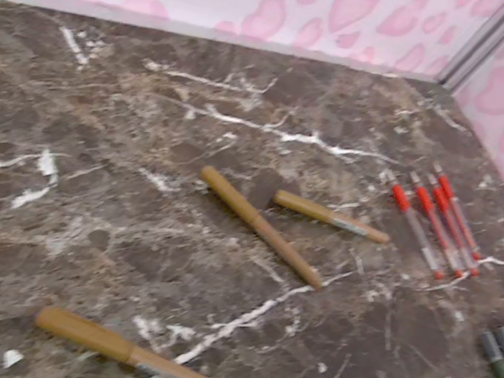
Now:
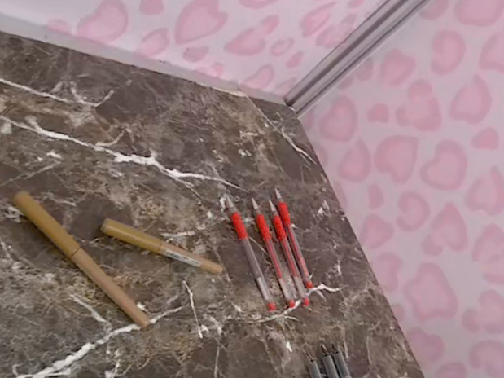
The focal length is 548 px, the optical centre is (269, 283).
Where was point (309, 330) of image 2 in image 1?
[480, 301]
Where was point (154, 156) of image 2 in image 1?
[316, 135]
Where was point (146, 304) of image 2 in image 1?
[318, 268]
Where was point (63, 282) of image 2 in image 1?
[244, 245]
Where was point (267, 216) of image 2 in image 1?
[428, 189]
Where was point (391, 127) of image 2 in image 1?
out of view
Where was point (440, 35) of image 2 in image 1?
out of view
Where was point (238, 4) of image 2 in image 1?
out of view
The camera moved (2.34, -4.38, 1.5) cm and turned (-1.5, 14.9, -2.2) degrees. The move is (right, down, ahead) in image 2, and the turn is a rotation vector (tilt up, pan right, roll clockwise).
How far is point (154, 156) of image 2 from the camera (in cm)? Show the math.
Same point in image 1: (316, 135)
Lens distortion: small, but non-square pixels can throw off triangulation
Estimated depth: about 57.8 cm
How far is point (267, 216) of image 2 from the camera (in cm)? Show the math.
Same point in image 1: (428, 189)
Lens distortion: small, but non-square pixels can throw off triangulation
Estimated depth: about 69.1 cm
